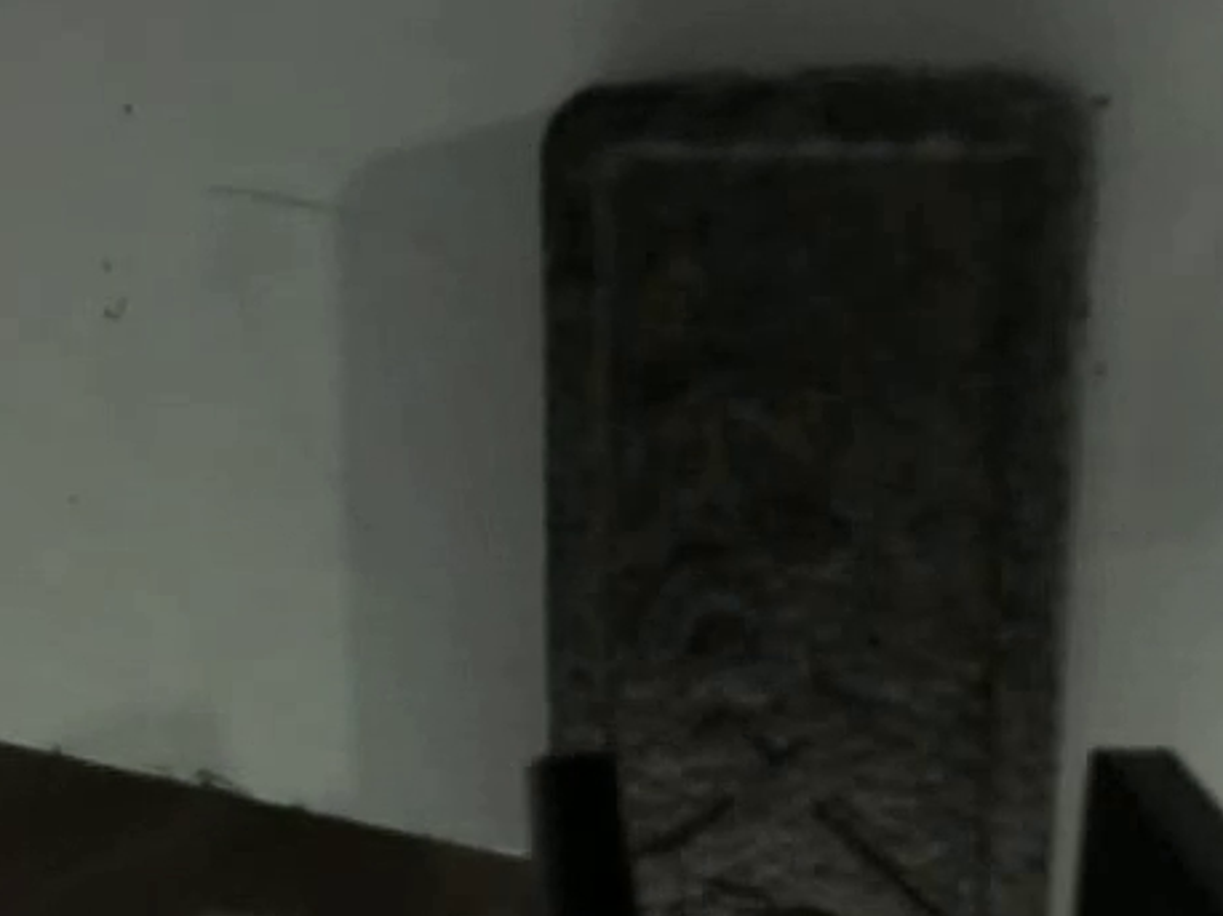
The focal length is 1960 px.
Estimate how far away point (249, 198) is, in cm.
22.3
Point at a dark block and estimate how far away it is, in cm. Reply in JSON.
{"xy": [810, 495], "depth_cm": 17.7}
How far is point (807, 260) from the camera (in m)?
0.174
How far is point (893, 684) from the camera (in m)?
0.178
